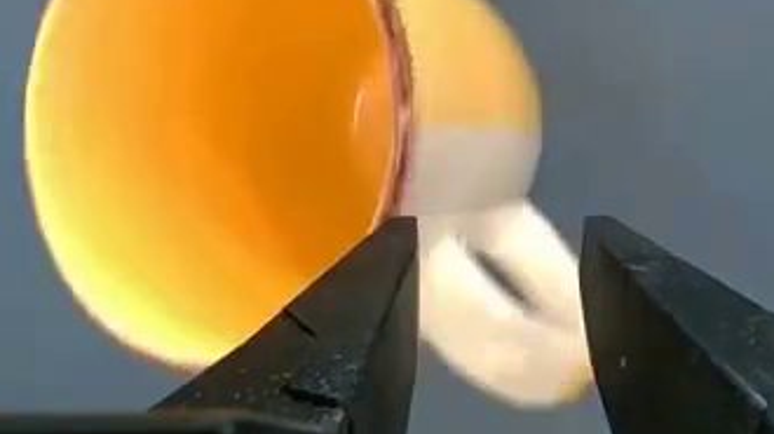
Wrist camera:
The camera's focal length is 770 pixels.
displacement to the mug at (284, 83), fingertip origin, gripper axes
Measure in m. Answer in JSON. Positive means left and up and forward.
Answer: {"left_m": 0.050, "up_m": 0.001, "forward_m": 0.083}
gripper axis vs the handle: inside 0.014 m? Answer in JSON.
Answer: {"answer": false}
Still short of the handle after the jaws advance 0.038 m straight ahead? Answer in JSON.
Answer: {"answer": false}
